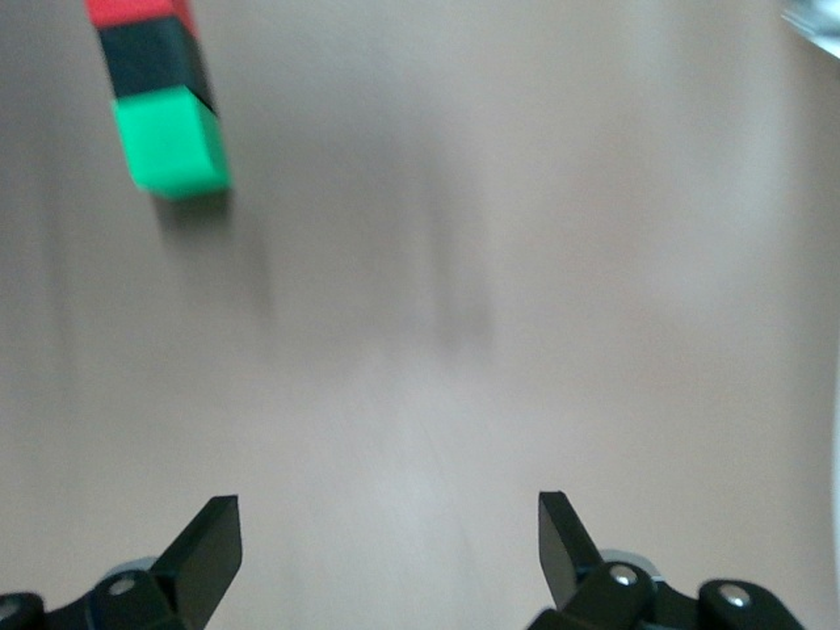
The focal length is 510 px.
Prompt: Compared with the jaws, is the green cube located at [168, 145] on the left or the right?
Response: left

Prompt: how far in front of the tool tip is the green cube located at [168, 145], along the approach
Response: 7.3 centimetres

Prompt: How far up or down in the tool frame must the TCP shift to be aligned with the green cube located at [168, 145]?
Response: up by 12.8 centimetres

